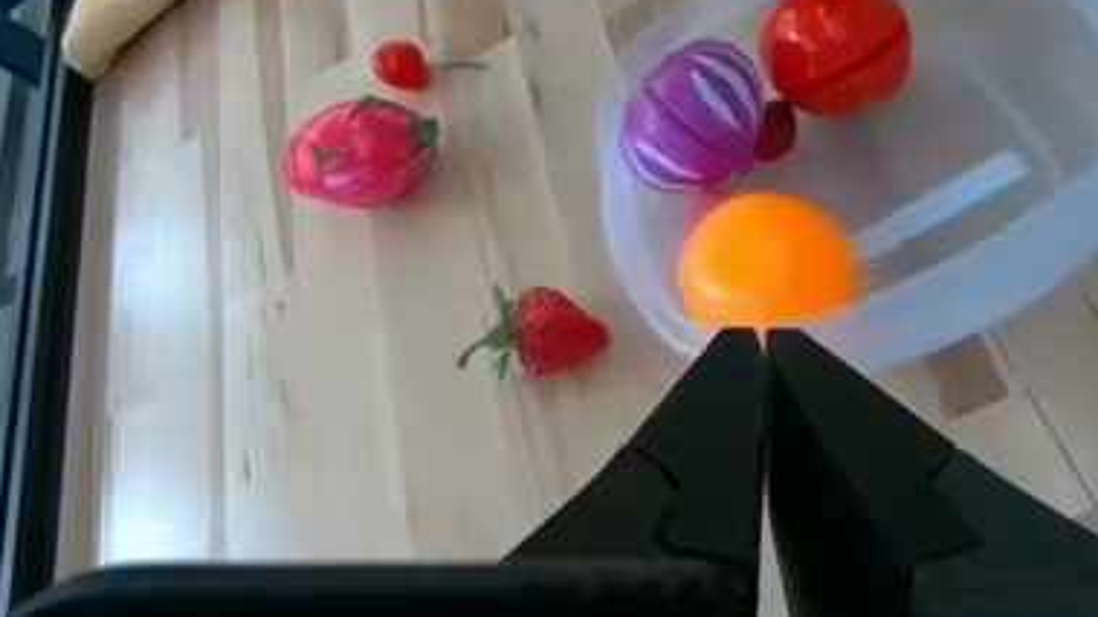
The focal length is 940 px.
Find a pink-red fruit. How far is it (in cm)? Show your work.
Location: (360, 146)
Opposite edges: (293, 135), (425, 168)
Apparent size = √((425 − 293)² + (168 − 135)²) = 136 px
Physical size ≈ 5.9 cm
Distance = focal length × physical size / apparent size = 940 × 5.9 / 136 = 40.8 cm
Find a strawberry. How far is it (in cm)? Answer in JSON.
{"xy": [546, 334], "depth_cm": 34.2}
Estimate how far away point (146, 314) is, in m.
0.455
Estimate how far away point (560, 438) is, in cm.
34.0
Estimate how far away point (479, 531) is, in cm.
33.5
